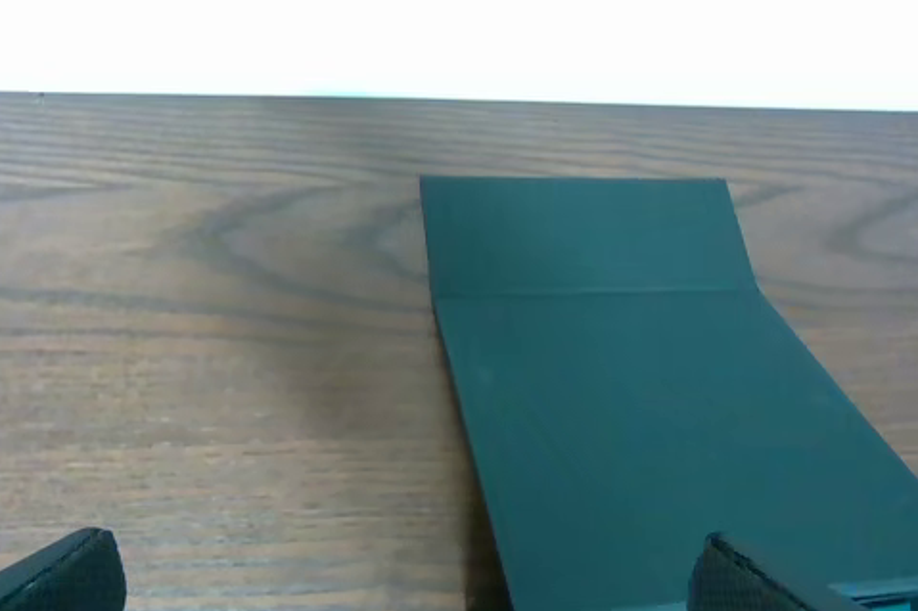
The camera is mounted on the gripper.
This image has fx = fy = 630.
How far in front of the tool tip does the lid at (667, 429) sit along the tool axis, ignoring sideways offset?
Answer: 17.0 centimetres or so.
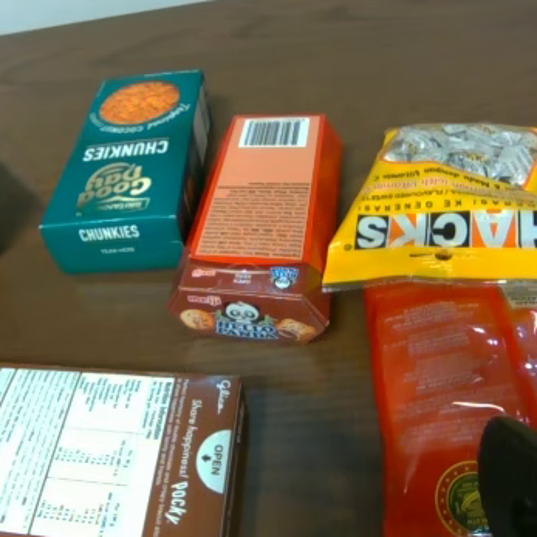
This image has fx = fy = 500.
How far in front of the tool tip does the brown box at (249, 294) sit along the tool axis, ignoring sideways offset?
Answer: 13.6 centimetres or so.
